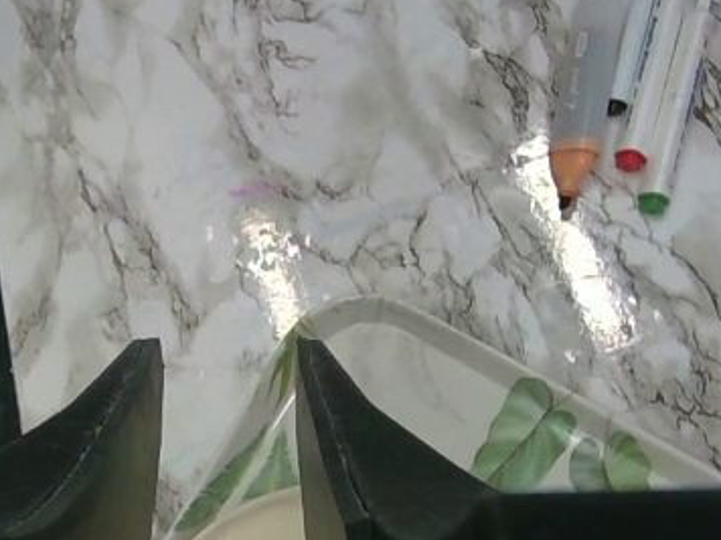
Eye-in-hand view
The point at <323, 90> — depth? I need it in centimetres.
It's about 41.8 centimetres away.
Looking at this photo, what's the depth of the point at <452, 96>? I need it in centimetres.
It's roughly 39.8 centimetres from the lens.
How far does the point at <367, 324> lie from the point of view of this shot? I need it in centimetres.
I'd say 38.0 centimetres.
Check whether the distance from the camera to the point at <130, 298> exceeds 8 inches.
yes
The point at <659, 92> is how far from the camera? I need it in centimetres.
The point at <659, 92> sits about 36.0 centimetres away.
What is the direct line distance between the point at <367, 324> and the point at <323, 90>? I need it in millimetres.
128 millimetres
